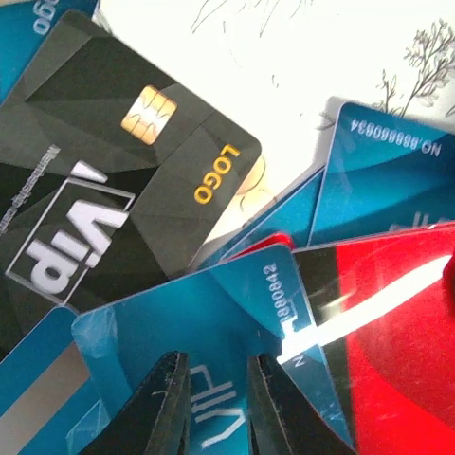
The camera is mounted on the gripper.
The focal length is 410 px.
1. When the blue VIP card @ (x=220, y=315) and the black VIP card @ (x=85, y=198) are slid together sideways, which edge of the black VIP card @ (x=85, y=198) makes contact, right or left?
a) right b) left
a
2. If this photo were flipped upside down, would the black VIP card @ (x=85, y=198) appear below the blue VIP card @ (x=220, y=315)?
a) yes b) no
a
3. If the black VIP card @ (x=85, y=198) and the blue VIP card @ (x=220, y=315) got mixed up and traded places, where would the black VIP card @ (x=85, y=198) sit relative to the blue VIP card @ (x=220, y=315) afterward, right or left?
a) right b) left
a
